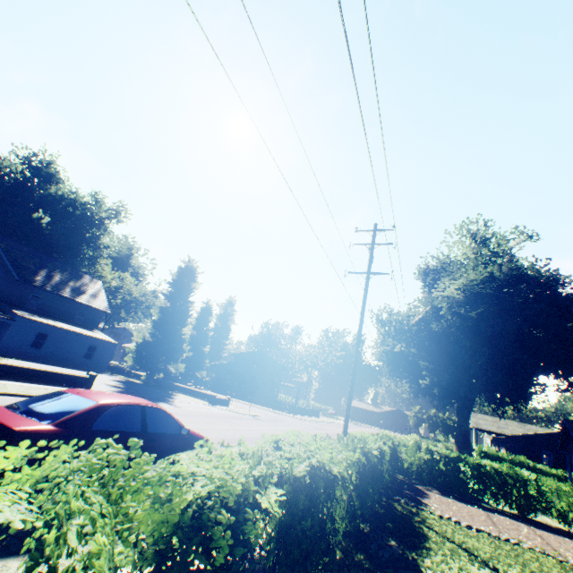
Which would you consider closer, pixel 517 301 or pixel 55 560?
pixel 55 560

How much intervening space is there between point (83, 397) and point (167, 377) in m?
45.9

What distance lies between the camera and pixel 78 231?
45.6m

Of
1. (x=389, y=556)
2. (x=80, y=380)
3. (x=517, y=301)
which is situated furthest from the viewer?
(x=517, y=301)

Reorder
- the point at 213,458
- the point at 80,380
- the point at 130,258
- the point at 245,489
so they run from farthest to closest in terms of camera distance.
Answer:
1. the point at 130,258
2. the point at 80,380
3. the point at 213,458
4. the point at 245,489

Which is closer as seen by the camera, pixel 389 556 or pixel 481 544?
pixel 389 556

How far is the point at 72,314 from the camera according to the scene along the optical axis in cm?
3391

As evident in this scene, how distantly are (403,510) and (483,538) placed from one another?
2.21 meters

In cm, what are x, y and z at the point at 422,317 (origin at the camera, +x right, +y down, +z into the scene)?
(1320, 301, 2788)

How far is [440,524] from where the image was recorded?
8359 mm

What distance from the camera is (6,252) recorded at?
99.9 ft

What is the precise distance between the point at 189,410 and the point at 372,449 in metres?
15.1

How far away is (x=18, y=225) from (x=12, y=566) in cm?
4941

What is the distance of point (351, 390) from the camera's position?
12.5 meters

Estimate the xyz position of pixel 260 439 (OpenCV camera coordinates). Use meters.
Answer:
(-1.41, 8.13, 15.27)

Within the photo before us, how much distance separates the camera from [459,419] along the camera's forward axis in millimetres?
30953

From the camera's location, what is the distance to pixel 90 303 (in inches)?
1406

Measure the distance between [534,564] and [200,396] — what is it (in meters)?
28.1

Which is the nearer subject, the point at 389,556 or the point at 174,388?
the point at 389,556

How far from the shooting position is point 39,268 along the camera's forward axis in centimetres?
3281

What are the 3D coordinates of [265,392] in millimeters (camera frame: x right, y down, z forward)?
(-3738, 18851, 50906)

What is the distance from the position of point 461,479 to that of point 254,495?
15.5 meters

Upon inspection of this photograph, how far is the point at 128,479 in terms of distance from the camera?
1.69 metres
